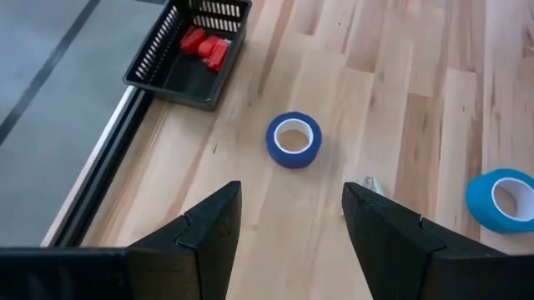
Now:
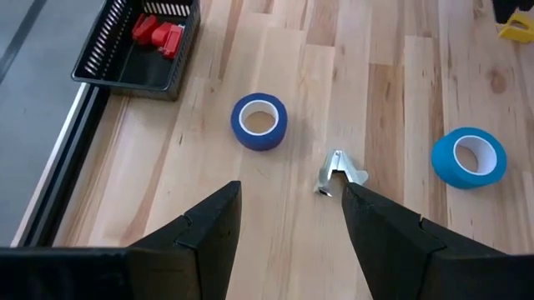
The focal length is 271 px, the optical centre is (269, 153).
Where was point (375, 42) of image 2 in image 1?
[415, 72]
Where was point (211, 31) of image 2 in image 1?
[254, 47]
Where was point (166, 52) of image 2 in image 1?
[210, 64]
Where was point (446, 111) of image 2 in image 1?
[486, 149]
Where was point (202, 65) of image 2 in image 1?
[242, 79]
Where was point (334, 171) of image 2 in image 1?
hidden
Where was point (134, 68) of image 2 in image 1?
[179, 76]
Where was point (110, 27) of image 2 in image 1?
[162, 36]
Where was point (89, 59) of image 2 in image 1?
[140, 65]
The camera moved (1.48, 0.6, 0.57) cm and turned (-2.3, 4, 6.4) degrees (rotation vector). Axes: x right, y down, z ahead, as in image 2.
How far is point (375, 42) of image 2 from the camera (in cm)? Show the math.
Match in image 1: (415, 72)
Lens distortion: small
Without the rotation = (415, 72) rotated by (2.3, -4, -6.4) degrees = (383, 48)
Disparity in x = 383 - 375 = 8 px, too small to triangulate
Depth ≈ 35.5 cm
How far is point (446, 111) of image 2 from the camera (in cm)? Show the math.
Match in image 1: (486, 149)
Lens distortion: small
Without the rotation = (486, 149) rotated by (2.3, -4, -6.4) degrees = (455, 117)
Disparity in x = 455 - 446 = 9 px, too small to triangulate
Depth ≈ 31.7 cm
